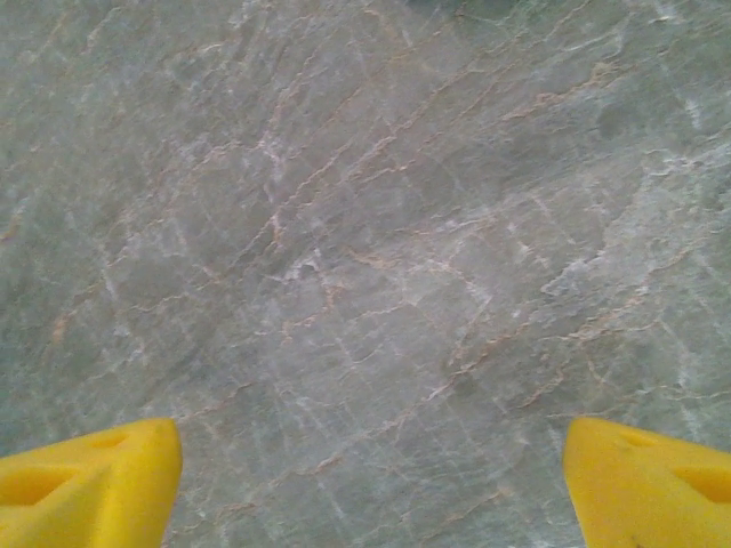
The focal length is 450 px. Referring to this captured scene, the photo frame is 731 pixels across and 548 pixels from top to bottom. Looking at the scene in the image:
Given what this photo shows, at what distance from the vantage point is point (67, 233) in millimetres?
314

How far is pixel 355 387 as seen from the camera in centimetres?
21.7

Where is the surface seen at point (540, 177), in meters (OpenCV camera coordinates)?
(0.072, -0.039, 0.187)

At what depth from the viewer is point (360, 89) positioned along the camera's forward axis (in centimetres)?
22.5

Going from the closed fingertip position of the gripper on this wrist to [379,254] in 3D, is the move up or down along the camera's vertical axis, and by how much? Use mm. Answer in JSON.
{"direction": "up", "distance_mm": 43}

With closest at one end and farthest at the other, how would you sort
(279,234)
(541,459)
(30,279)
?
(541,459) < (279,234) < (30,279)

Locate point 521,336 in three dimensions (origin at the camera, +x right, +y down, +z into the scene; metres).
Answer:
(0.064, 0.028, 0.187)

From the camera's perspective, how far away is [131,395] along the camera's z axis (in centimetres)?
28.0

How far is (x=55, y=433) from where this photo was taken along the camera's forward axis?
0.308 m

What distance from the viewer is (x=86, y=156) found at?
31.1cm

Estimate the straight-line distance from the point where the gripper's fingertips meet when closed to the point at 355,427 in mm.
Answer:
130

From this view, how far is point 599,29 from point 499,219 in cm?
8.6

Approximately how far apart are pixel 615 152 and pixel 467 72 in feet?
0.240

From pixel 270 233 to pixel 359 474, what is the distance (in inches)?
5.17

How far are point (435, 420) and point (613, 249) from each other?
10.4 centimetres

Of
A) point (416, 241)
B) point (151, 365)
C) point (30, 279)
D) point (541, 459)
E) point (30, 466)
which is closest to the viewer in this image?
point (30, 466)

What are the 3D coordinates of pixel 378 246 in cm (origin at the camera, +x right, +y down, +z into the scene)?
(0.4, -1.2, 21.6)

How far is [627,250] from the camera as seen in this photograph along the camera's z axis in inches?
6.80

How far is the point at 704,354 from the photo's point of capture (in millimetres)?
161

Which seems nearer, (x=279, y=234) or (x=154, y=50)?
(x=279, y=234)

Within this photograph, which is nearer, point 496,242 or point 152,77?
point 496,242

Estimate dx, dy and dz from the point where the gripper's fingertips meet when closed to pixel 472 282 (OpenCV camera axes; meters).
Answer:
(0.045, -0.030, 0.103)

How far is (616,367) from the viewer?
17.2 cm

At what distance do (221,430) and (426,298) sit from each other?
0.141m

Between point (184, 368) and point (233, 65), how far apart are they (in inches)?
7.10

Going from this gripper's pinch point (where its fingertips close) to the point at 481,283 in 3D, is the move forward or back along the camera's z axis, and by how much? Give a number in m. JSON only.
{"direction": "forward", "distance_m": 0.102}

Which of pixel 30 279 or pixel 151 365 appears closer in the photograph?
pixel 151 365
